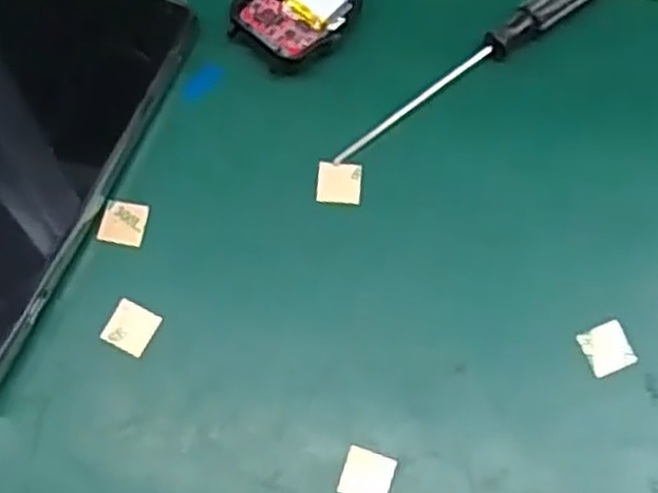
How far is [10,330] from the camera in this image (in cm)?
26.9

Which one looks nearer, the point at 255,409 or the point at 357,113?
the point at 255,409

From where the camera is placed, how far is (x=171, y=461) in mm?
270

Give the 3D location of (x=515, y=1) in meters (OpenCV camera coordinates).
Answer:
(0.071, -0.093, 0.321)

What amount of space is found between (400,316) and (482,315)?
0.028 m

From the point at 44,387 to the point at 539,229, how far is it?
0.177 metres

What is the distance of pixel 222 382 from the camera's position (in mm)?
278

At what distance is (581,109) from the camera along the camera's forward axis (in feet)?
1.029

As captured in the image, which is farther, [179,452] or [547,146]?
[547,146]

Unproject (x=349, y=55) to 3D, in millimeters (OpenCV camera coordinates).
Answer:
(8, -72, 317)

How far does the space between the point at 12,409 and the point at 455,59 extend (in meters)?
0.199

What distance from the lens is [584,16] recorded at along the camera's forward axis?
32.3 centimetres

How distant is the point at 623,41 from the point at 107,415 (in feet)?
0.756

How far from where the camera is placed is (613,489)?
27.3 cm

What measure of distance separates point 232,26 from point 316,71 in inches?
1.40

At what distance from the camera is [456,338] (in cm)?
28.6

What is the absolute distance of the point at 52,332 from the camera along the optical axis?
28.6 cm

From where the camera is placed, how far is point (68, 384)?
28.0 centimetres

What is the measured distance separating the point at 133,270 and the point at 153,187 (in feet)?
0.102

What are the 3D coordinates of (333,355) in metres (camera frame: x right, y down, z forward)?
(0.001, 0.036, 0.283)
